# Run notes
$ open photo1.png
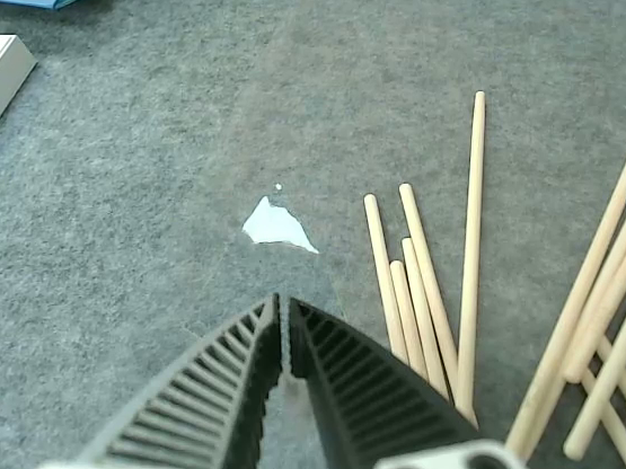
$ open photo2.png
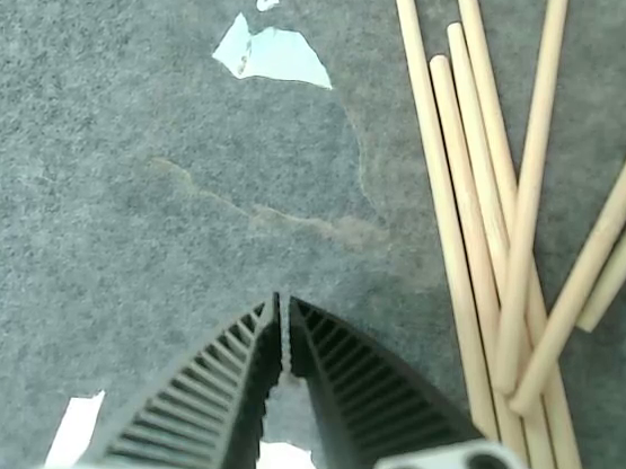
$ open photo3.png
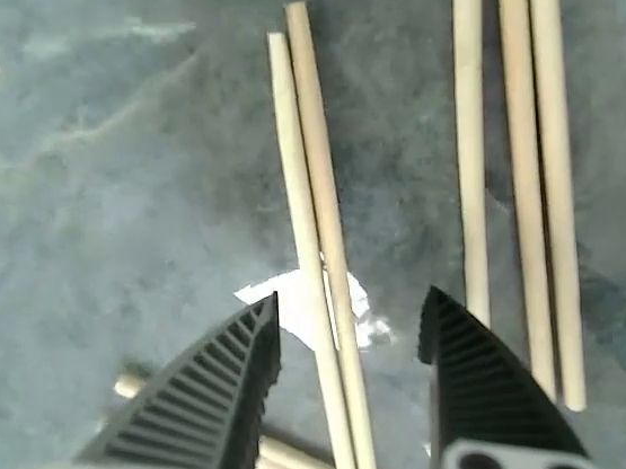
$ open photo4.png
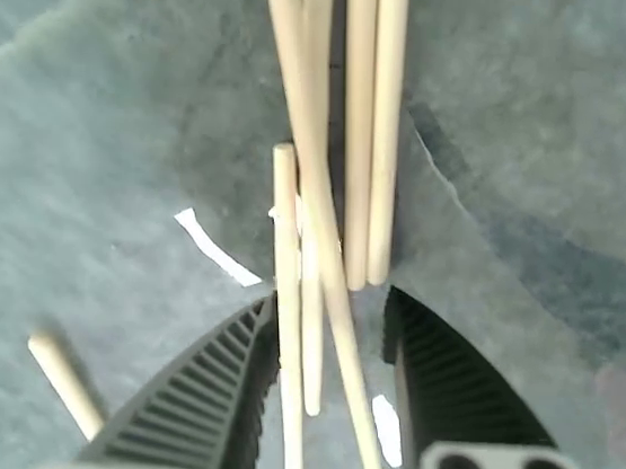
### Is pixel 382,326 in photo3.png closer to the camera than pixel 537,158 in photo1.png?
Yes

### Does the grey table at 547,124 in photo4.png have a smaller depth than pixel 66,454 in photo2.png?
Yes

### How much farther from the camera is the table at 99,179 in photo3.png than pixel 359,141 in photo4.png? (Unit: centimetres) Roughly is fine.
2 cm

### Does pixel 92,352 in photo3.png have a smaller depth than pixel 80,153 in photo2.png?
Yes

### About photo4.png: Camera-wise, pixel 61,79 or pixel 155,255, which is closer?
Pixel 61,79

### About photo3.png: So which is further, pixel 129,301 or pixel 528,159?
Pixel 129,301

